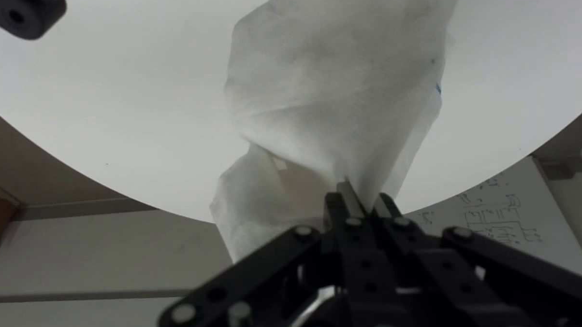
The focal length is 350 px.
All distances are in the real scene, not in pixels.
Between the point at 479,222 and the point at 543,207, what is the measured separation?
24.6 cm

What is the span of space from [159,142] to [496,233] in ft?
4.295

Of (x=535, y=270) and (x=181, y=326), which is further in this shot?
(x=535, y=270)

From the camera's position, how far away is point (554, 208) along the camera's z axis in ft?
4.517

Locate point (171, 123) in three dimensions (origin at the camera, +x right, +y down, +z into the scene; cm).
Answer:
(-19.0, -6.3, 56.4)

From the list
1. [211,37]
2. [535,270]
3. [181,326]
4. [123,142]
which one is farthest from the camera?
[123,142]

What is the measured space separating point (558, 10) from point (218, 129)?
0.468 meters

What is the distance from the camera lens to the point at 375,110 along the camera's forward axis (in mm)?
187

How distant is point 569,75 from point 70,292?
210.9cm

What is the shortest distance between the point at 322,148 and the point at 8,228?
8.531 ft

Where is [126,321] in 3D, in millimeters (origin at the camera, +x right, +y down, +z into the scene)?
(-744, 718, 1594)

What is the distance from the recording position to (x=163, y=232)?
185.7cm

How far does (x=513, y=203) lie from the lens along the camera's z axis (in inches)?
56.33

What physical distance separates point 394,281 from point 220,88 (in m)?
0.457

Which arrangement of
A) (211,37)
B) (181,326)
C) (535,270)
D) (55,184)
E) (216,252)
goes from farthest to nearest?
(55,184)
(216,252)
(211,37)
(535,270)
(181,326)

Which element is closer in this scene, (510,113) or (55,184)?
(510,113)

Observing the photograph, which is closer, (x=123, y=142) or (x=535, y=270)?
(x=535, y=270)

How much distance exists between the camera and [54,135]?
0.593 meters

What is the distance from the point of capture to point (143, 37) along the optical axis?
455 millimetres

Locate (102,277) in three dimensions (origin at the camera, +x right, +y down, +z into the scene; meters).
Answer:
(-0.949, 0.573, 1.779)

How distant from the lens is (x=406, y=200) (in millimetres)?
695

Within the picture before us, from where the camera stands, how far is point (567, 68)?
465mm

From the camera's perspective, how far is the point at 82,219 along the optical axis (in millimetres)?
2028
